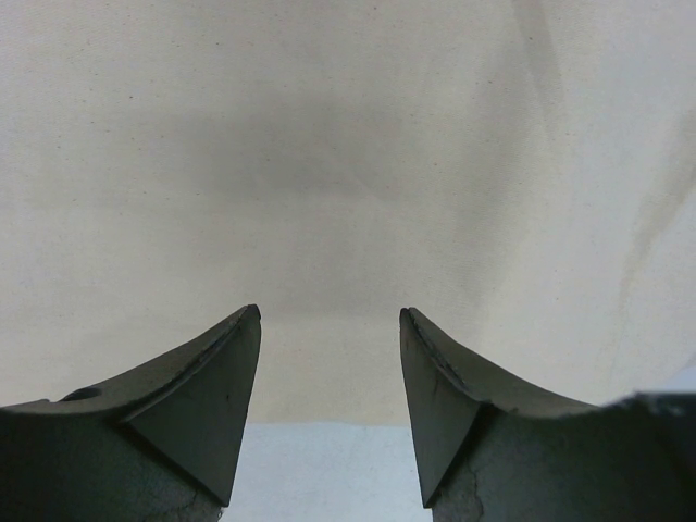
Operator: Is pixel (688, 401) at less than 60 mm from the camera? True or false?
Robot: true
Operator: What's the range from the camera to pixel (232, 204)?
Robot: Estimated at 189 mm.
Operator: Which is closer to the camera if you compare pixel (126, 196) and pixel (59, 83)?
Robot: That would be pixel (59, 83).
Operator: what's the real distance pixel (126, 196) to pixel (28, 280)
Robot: Approximately 59 mm.
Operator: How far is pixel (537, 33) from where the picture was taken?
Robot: Depth: 182 mm.
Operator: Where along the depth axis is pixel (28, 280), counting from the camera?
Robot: Approximately 183 mm.
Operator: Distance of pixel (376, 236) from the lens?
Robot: Roughly 216 mm.
